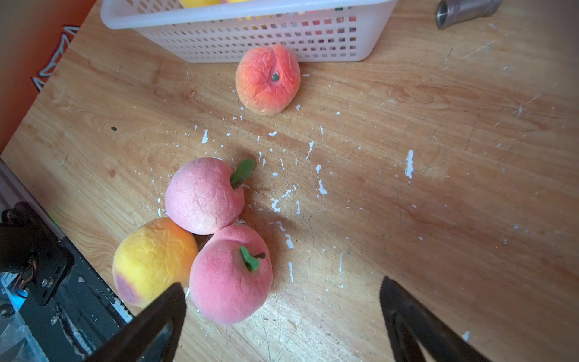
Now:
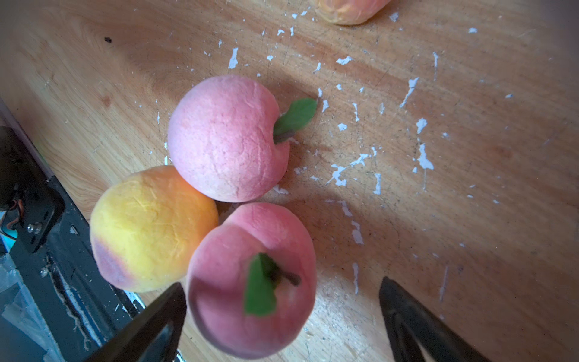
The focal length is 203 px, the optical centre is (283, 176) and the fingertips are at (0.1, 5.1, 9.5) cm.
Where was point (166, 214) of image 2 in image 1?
[160, 255]
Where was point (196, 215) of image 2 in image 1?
[181, 254]
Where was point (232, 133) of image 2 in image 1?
[207, 186]
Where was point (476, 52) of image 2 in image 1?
[341, 125]
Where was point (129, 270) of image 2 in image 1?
[137, 292]
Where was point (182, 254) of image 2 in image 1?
[171, 280]
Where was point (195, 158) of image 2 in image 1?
[188, 206]
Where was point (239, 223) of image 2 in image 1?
[222, 238]
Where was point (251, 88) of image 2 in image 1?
[213, 161]
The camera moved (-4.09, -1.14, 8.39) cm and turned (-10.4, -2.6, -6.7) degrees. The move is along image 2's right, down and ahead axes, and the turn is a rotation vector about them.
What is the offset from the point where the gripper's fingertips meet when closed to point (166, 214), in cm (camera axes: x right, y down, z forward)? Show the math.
In image 1: (160, 255)
Lens distortion: small, but non-square pixels can throw off triangulation
Depth by eye ≈ 11.6 cm
Right of the camera ≈ -6.7 cm
Down from the camera ≈ 2.0 cm
From the fingertips = (right, down, depth) - fingertips = (-6.7, 2.0, 11.6) - (0.1, 5.1, 9.5) = (-6.8, -3.1, 2.1) cm
Between the fingers? no
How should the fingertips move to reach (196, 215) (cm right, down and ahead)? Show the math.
In image 1: (181, 254)
Lens distortion: small, but non-square pixels can throw off triangulation
Depth by eye ≈ 12.7 cm
Right of the camera = (x - centre x) · depth / focal length = (196 - 283) · 12.7 / 203 = -5.4 cm
Down from the camera = (y - centre y) · depth / focal length = (215 - 176) · 12.7 / 203 = 2.4 cm
From the fingertips = (right, down, depth) - fingertips = (-5.4, 2.4, 12.7) - (0.1, 5.1, 9.5) = (-5.5, -2.7, 3.2) cm
Between the fingers? no
